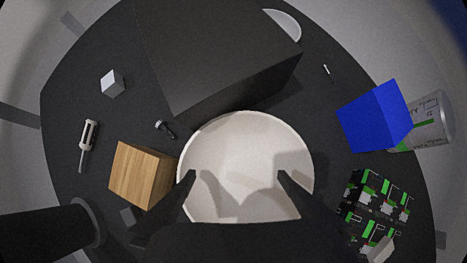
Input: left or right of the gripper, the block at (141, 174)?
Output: left
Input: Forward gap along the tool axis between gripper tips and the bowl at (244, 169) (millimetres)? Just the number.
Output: 28
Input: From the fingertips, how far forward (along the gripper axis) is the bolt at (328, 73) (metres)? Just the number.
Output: 0.063
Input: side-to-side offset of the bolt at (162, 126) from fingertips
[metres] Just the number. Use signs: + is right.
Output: -0.089
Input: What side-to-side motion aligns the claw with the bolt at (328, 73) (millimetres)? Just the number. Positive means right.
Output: +135
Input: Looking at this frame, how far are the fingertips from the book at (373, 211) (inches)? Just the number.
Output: 7.1
